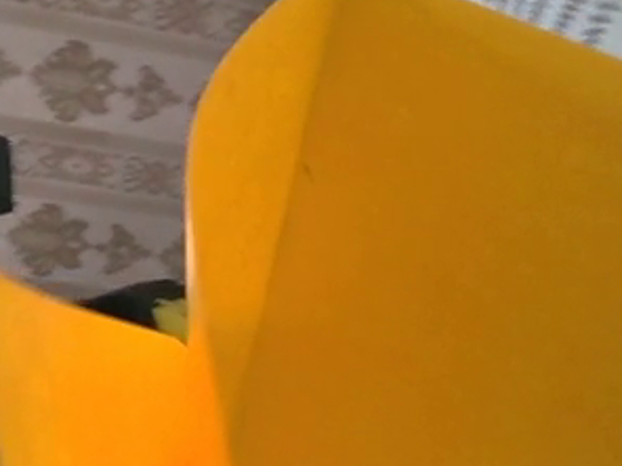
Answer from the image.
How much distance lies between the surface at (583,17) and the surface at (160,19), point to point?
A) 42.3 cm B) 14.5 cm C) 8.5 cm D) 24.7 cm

A

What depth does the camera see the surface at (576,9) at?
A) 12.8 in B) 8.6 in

A

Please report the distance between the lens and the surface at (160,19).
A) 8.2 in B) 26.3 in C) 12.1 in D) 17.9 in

B

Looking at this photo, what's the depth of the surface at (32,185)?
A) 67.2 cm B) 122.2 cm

A

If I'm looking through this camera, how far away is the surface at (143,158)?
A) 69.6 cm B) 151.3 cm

A

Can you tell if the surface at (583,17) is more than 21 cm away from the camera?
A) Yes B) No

A

